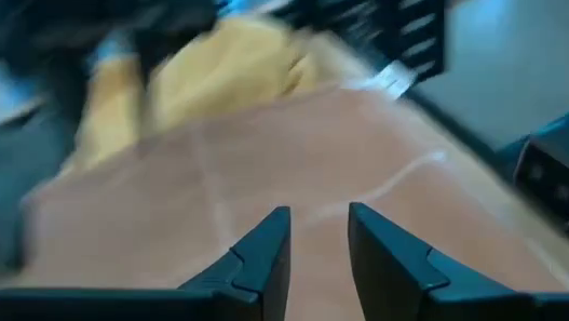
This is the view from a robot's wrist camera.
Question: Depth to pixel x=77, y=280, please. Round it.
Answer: 30 cm from the camera.

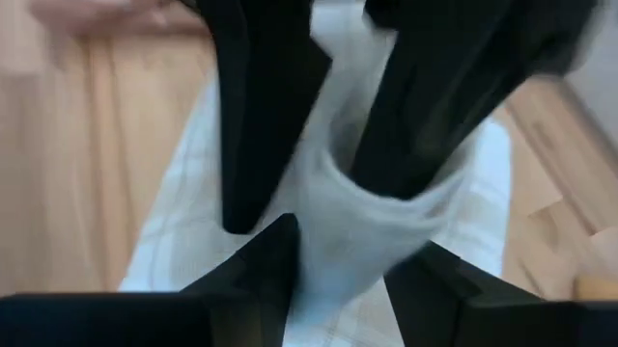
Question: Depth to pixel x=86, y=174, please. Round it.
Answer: 17 cm from the camera.

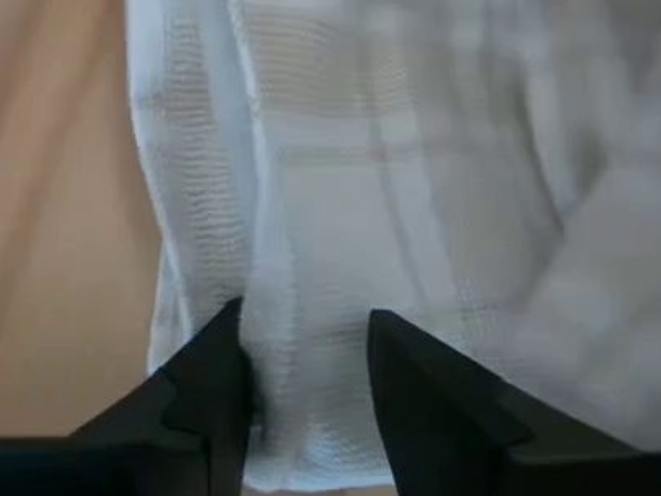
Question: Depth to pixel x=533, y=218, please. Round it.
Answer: 14 cm from the camera.

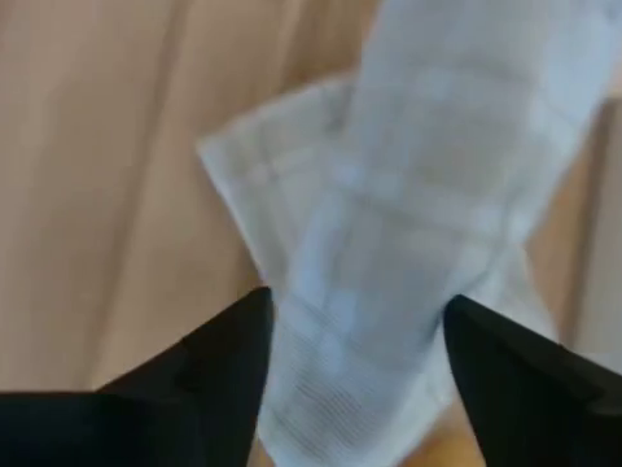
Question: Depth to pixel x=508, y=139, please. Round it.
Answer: 11 cm from the camera.

